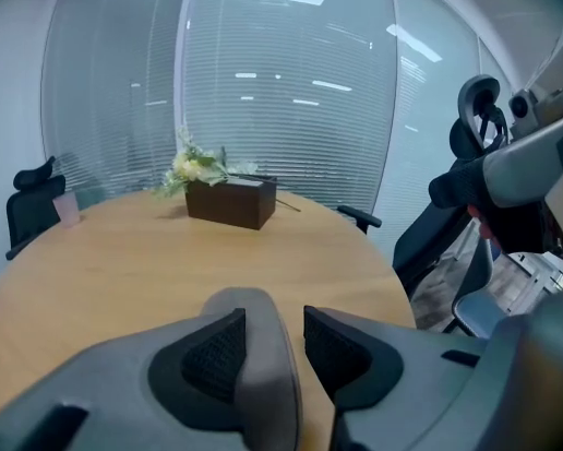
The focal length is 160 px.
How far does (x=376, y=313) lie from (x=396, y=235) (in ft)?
3.717

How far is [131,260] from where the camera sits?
0.721 feet

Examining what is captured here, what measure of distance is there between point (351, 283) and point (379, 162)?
2.830 feet

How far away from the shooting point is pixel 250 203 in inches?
13.08

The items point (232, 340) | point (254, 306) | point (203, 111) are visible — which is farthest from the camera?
point (203, 111)

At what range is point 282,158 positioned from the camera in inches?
29.58

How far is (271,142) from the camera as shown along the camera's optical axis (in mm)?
707

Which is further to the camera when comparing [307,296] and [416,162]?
[416,162]

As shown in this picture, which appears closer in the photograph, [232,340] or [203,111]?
[232,340]

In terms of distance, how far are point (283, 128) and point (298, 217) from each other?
0.494 m

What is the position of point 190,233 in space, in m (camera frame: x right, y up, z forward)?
(-0.192, -0.016, 0.319)

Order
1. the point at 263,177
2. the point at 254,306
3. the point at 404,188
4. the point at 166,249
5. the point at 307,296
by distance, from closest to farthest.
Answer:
the point at 254,306 → the point at 307,296 → the point at 166,249 → the point at 263,177 → the point at 404,188

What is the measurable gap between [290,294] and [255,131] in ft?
2.310

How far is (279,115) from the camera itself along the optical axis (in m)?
0.656

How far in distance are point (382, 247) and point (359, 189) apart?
504 mm

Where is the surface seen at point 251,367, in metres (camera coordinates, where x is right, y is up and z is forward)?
(-0.018, -0.092, 0.086)

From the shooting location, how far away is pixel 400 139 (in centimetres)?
76.4

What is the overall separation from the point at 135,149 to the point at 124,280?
77.8cm

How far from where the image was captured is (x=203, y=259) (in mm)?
252

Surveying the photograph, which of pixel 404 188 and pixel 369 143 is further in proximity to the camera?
pixel 404 188

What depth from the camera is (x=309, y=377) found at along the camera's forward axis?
0.118 m

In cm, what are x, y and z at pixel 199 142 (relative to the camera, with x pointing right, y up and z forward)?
(-36.8, 38.0, 64.9)

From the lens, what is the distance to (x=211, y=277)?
218 millimetres
